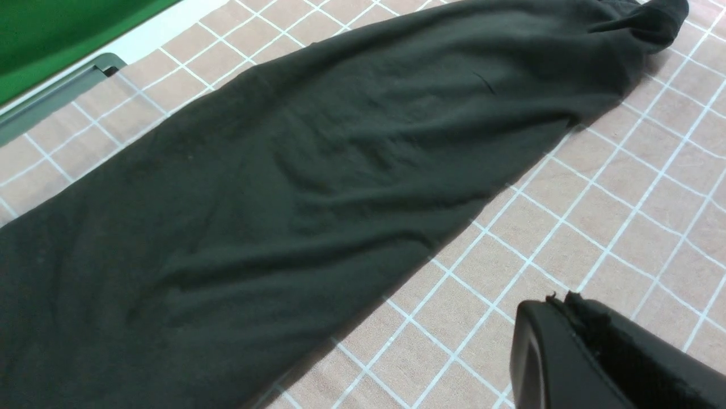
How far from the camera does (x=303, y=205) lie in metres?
0.41

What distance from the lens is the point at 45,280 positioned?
379 millimetres

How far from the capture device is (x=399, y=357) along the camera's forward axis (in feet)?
1.18

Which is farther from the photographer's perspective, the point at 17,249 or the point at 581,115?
the point at 581,115

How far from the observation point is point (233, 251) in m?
0.39

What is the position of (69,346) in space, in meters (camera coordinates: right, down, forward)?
(-0.205, 0.094, 0.357)

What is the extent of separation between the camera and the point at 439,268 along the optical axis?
0.39 m

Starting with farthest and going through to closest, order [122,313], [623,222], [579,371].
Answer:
[623,222]
[122,313]
[579,371]

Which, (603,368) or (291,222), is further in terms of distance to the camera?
(291,222)

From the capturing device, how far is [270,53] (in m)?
0.51

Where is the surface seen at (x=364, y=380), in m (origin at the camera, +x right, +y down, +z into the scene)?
(-0.001, 0.116, 0.350)

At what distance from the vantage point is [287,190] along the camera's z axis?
1.354ft

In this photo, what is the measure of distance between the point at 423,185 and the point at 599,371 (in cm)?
33.6

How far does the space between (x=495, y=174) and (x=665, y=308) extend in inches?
6.33

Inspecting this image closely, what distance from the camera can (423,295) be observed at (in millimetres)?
381

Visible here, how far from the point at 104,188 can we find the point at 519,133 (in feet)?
1.15

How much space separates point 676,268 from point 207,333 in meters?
0.35

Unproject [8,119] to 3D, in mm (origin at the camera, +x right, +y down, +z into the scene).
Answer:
(-319, -82, 459)

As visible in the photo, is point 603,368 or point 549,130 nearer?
point 603,368

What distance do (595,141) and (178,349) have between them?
0.38m

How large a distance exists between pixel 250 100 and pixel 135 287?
187mm

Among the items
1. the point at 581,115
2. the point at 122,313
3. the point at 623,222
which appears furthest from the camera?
the point at 581,115

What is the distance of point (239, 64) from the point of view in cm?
49.7
